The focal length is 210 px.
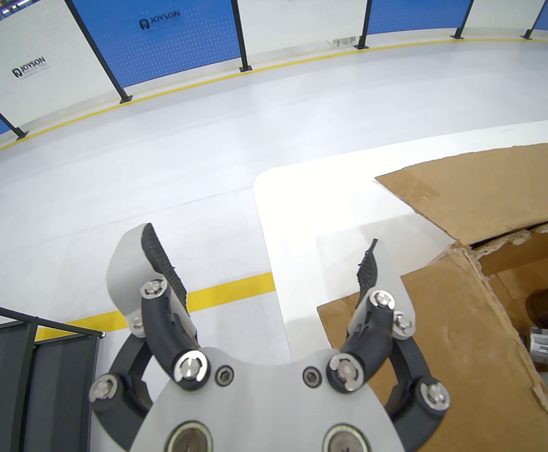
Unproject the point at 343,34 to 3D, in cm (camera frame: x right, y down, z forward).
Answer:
(77.6, -211.4, 223.6)

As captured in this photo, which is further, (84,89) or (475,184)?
(84,89)

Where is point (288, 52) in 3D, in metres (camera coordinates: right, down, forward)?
(0.166, -1.921, 2.270)

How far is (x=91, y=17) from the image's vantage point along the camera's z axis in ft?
5.26

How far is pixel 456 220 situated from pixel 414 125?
5.931 ft

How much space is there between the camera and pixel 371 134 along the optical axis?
1512 mm

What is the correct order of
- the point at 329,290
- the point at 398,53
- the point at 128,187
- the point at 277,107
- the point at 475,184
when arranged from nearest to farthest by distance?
the point at 475,184 < the point at 329,290 < the point at 128,187 < the point at 277,107 < the point at 398,53

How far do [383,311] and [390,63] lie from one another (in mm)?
2894

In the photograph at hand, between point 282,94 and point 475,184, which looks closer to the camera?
point 475,184

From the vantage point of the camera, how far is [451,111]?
1609mm

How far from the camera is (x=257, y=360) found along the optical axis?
82.4cm

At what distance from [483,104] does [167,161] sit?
2606 millimetres

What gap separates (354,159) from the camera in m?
0.44

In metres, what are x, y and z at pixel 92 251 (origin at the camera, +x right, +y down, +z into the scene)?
(-1.075, 0.149, 1.146)

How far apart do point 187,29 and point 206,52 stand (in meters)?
0.25

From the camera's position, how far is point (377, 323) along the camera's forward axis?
79mm

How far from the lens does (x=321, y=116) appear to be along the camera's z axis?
5.492 ft

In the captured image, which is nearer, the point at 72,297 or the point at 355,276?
the point at 355,276

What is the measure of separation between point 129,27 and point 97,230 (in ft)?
6.52

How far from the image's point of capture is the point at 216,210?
1247 millimetres

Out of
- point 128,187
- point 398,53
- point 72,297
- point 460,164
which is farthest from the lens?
point 398,53

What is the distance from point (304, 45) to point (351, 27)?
1.782 ft

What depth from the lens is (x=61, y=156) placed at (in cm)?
172.5
